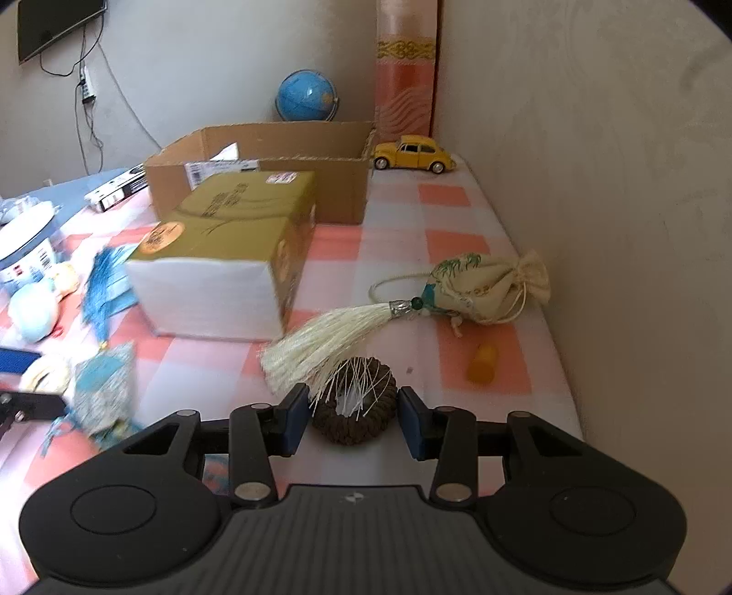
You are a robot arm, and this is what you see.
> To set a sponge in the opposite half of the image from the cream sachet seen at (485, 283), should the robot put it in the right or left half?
Left.
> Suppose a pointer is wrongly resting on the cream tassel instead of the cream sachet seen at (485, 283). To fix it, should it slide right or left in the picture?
Right.
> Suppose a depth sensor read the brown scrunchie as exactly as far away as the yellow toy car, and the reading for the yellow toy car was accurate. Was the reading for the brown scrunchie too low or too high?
Too high.
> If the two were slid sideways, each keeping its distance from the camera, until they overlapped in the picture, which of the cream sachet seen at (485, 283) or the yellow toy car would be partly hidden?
The yellow toy car.
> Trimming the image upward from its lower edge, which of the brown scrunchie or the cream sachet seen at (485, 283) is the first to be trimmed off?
The brown scrunchie.
